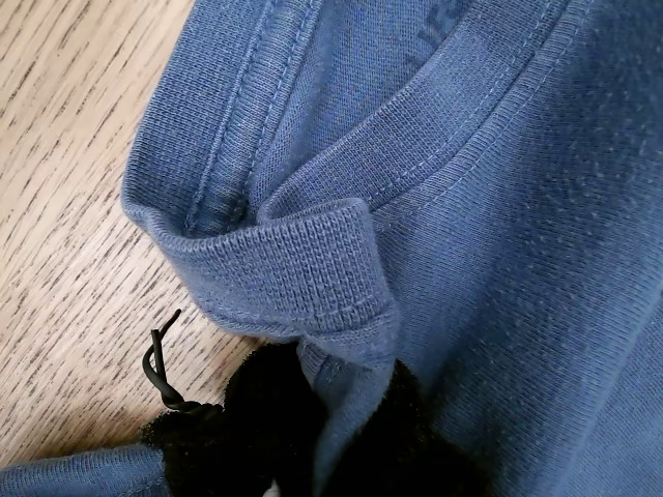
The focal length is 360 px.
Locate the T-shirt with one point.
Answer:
(301,269)

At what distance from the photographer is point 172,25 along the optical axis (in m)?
0.067
